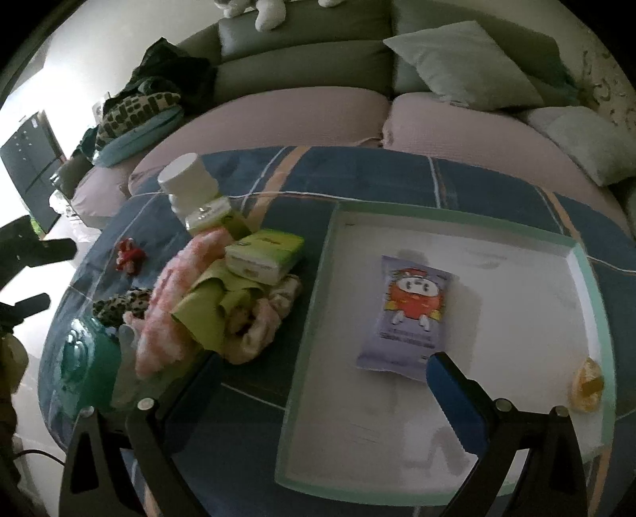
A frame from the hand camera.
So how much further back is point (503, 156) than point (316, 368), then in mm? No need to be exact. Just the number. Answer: 152
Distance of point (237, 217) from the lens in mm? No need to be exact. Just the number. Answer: 207
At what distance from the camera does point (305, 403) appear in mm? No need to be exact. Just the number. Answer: 151
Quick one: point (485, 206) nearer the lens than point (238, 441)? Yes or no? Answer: No
